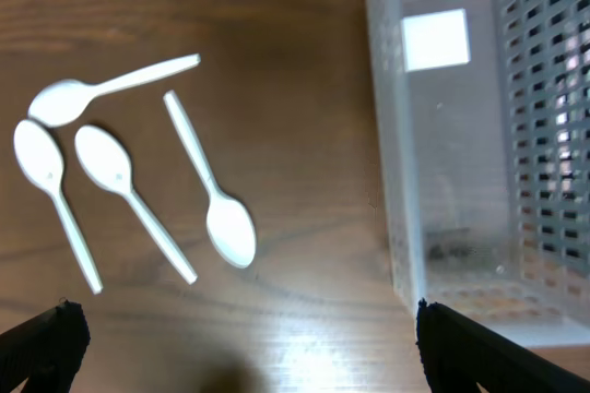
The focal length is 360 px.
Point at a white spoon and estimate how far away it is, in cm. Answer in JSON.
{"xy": [105, 159], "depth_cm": 31.8}
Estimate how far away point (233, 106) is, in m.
0.316
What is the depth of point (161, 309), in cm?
32.9
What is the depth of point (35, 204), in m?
0.335
